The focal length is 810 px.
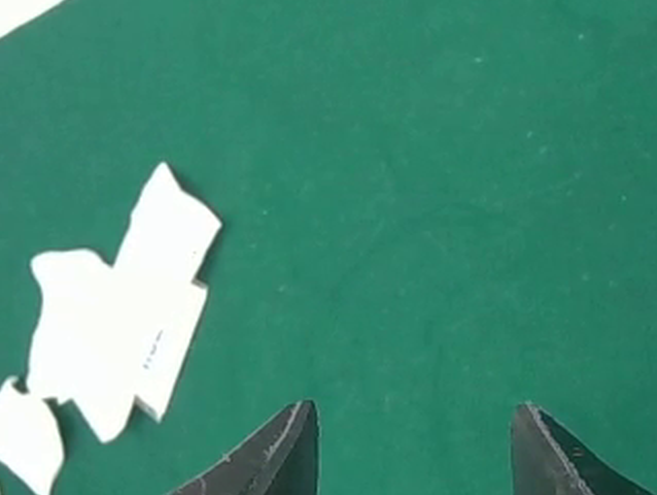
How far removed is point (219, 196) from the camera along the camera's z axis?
38.0 cm

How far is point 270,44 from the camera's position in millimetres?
365

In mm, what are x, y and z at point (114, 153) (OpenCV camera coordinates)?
(-108, -47, 433)

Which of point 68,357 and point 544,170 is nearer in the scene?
point 544,170

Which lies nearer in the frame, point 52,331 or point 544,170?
point 544,170

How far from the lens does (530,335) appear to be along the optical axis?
273 mm

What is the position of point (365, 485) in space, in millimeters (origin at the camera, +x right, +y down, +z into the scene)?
(15, 94, 313)

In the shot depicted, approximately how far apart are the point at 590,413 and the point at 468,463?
0.168ft

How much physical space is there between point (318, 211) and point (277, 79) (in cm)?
6.3

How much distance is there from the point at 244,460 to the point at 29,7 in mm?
451

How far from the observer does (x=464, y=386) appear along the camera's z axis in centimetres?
28.8

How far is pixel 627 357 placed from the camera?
0.25m

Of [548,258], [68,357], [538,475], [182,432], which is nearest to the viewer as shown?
[538,475]

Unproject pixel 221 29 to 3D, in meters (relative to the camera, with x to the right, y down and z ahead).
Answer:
(-0.048, -0.098, 0.387)

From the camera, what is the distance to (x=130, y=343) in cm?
40.9

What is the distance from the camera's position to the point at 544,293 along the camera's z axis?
27.1 cm

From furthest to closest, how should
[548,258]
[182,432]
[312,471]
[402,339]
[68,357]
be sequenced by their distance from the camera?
1. [68,357]
2. [182,432]
3. [402,339]
4. [548,258]
5. [312,471]

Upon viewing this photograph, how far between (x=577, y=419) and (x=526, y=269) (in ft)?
0.18

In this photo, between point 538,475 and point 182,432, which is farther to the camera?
point 182,432

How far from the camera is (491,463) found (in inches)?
10.96

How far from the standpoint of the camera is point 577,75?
269mm

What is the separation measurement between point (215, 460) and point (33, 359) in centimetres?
14.7

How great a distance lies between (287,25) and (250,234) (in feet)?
0.30
